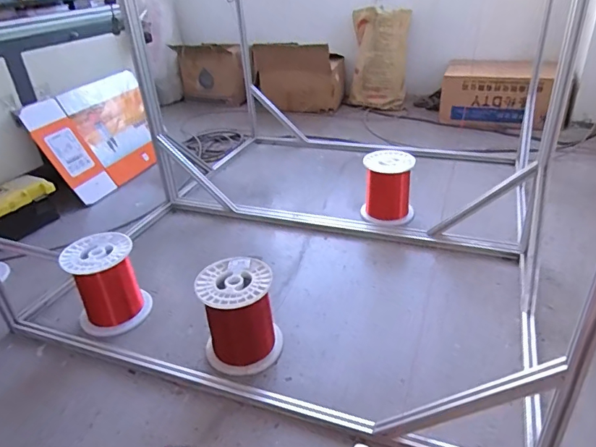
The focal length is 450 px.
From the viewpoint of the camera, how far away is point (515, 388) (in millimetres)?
791

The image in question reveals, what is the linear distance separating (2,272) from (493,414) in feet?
5.238

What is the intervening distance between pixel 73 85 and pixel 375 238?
1611 mm

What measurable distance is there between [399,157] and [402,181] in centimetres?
9.1

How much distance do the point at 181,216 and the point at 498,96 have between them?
1.809 meters

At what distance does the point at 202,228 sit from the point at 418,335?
37.67 inches

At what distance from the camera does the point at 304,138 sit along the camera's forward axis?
2509 mm

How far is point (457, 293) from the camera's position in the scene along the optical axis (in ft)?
4.583

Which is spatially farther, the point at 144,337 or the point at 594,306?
the point at 144,337

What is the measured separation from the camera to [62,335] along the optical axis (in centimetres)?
133.6

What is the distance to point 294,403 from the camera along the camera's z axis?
1.096 meters

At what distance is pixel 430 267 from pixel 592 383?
579 millimetres

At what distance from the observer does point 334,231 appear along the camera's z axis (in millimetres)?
1730

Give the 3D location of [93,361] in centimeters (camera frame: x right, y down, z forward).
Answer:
(-55.8, 37.7, 124.5)

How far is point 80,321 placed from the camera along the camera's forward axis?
53.75 inches

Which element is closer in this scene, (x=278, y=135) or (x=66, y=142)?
(x=66, y=142)

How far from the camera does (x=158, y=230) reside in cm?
181.4

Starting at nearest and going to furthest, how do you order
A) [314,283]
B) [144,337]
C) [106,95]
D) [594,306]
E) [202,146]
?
[594,306] < [144,337] < [314,283] < [106,95] < [202,146]

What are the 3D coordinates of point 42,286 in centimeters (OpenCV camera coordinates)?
(-84.1, 20.6, 150.1)

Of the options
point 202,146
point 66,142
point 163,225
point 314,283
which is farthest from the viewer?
point 202,146

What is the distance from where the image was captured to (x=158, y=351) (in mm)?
1259

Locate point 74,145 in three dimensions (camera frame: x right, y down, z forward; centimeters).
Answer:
(-100.8, -35.5, 206.1)

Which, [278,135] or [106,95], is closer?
[106,95]
